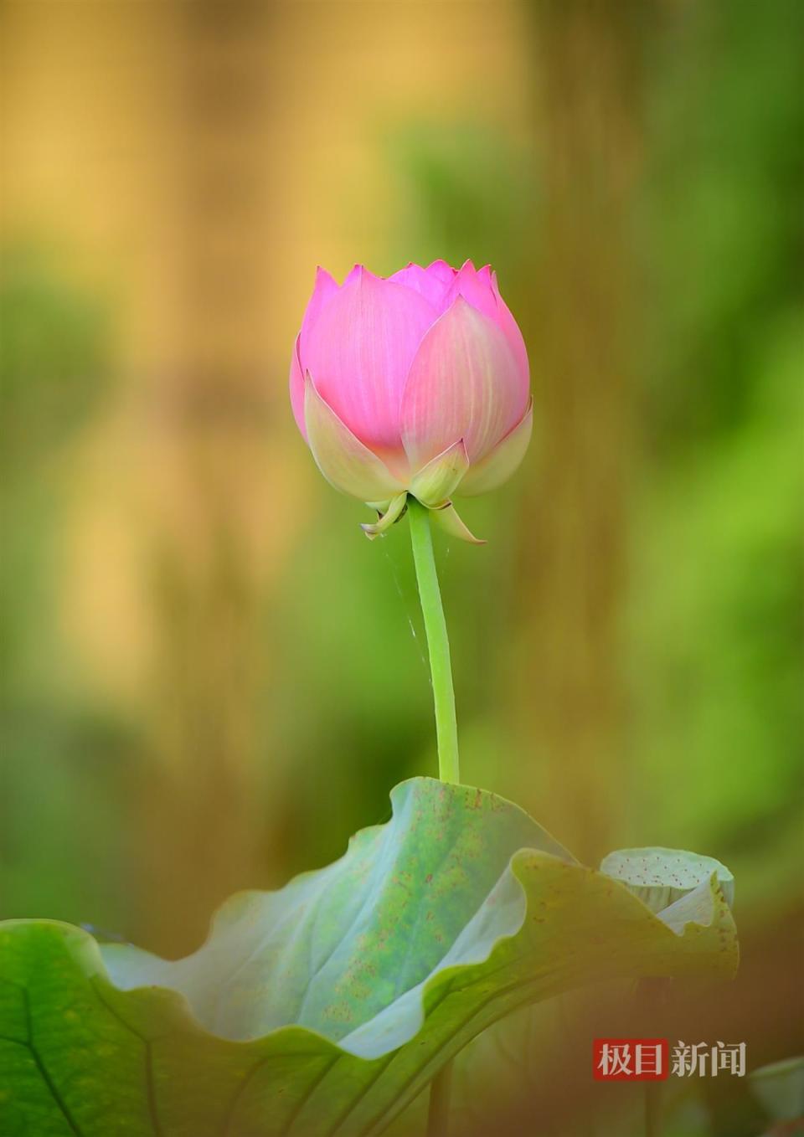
- Ignore everything else; how wide is the pink petal seen at (368, 354) (centimeters)? Reply in plain English.
- Edge to edge, the pink petal seen at (368, 354) spans 4.6 centimetres.
- How broad is the lotus flower (centimeters)? Reply in plain English.
- The breadth of the lotus flower is about 10.1 centimetres.
